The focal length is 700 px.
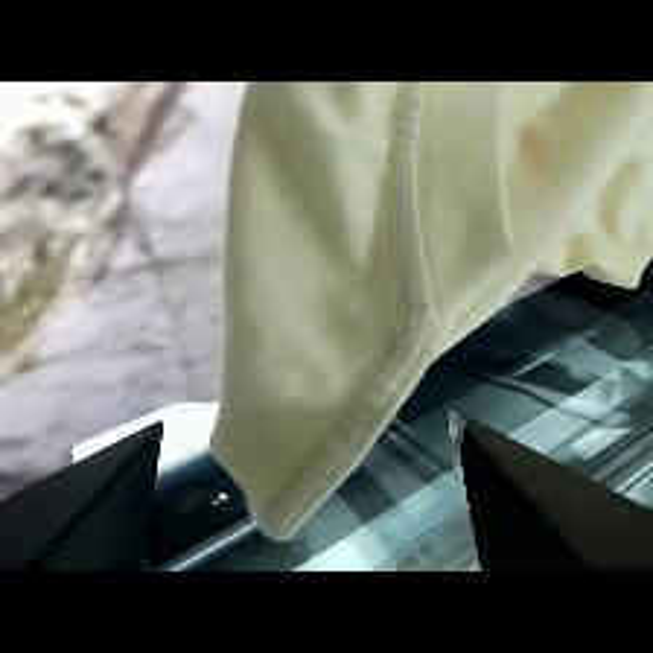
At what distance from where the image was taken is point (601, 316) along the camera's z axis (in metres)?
0.397

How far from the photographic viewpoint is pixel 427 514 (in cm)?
37.2

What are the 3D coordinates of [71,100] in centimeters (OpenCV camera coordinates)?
(-6.0, -6.1, 18.0)

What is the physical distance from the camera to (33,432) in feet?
0.707

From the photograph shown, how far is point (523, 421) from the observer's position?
38.9 cm

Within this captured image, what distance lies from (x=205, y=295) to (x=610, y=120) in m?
0.204

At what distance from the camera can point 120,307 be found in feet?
0.705

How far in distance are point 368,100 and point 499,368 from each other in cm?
18.1

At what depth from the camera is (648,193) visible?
1.178 feet

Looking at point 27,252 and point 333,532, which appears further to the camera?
point 333,532

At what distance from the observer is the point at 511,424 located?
0.383 meters

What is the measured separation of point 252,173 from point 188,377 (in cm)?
7.2

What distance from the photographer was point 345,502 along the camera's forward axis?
0.326 meters

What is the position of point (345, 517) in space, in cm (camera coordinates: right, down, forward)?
(1.9, 8.5, 33.2)

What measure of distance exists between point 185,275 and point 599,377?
294mm

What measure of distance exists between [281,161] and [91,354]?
8.5 cm

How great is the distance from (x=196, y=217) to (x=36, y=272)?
0.050m

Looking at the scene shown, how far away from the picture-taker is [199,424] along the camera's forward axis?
0.257m

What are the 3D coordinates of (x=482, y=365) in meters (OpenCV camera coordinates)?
(0.089, 0.014, 0.351)

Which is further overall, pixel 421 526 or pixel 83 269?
pixel 421 526
